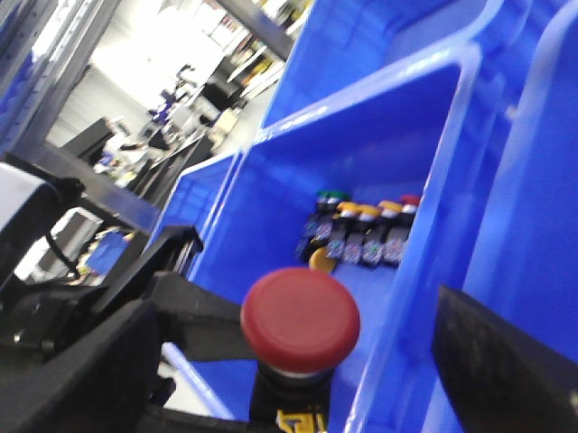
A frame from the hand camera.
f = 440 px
forward reach from the fingertips to the red button @ (300,317) (centimetres) = 1.7
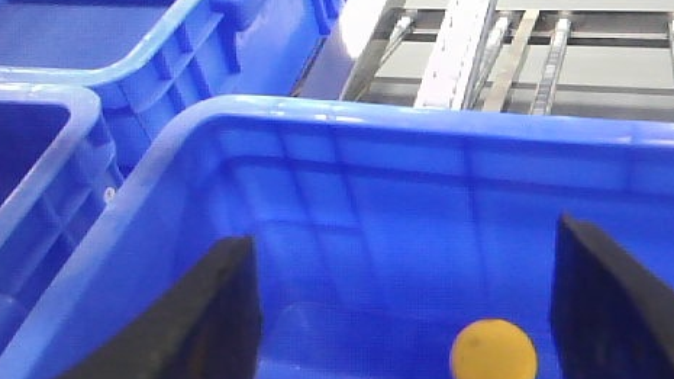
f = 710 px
forward reach from the fingertips to the yellow button @ (493,362) (centimetres) = 16.1
